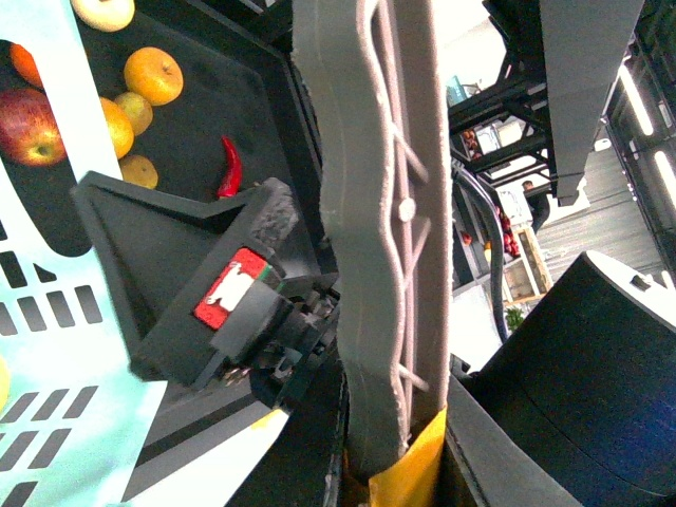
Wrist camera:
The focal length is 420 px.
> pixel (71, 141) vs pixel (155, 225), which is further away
pixel (71, 141)
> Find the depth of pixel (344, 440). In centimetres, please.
7.0
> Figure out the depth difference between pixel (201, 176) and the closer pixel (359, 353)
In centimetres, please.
63.8
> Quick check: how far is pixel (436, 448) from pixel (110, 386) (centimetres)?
22.3
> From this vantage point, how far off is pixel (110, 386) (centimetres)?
23.4
